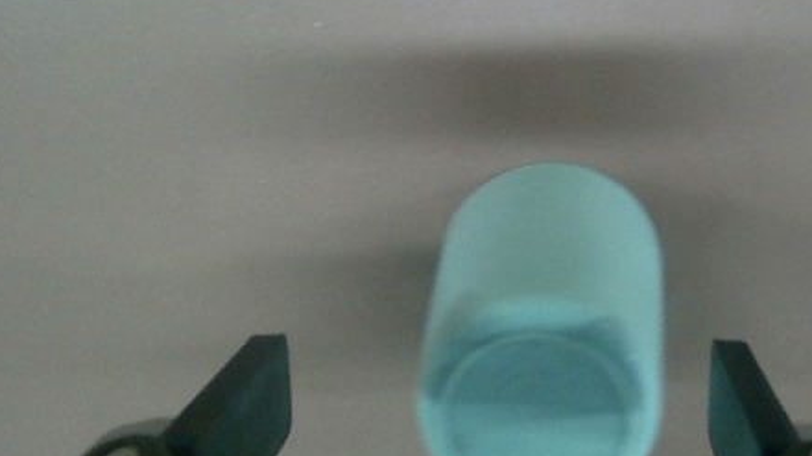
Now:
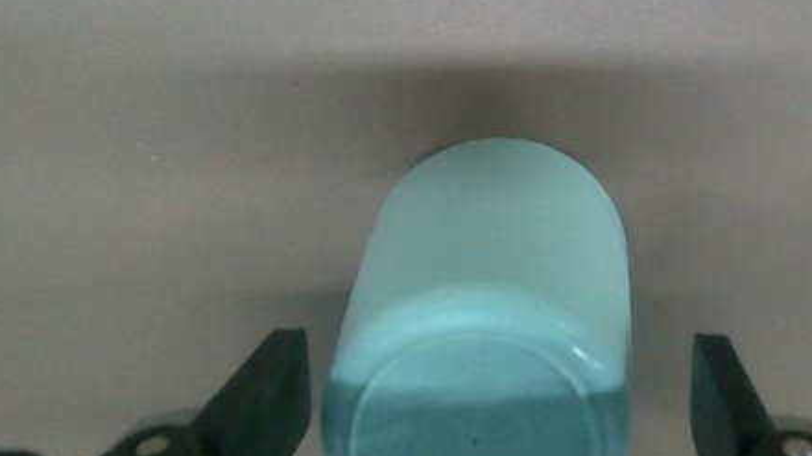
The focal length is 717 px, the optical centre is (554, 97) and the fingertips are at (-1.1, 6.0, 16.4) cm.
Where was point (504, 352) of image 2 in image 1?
[555, 350]
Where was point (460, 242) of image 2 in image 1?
[519, 256]
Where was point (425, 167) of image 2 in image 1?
[489, 188]
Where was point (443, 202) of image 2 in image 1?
[505, 217]
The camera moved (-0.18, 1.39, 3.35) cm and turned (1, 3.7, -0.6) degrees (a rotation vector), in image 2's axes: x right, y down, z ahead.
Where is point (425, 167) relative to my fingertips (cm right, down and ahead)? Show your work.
Same point in image 1: (489, 188)
Lens distortion: small
With the camera's turn undone = (489, 188) rotated by (-1, -3.7, 0.6) degrees = (441, 201)
Parallax in y = 201 - 167 = 34 px
Pixels from centre = 201 - 97 = 104 px
Depth = (focal length * move down - pixels from centre * move ahead) / parallax = (717 * 1.39 - 104 * 3.35) / 34 = (996.63 - 348.4) / 34 = 648.23 / 34 = 19.1 cm
Right of the camera = (x - centre x) * depth / focal length = (425 - 554) * 19.1 / 717 = -3.4 cm
Down from the camera = (y - centre y) * depth / focal length = (167 - 97) * 19.1 / 717 = 1.9 cm
From the fingertips = (right, down, depth) - fingertips = (-3.4, 1.9, 19.1) - (-1.1, 6.0, 16.4) = (-2.3, -4.1, 2.7) cm
Between the fingers? no
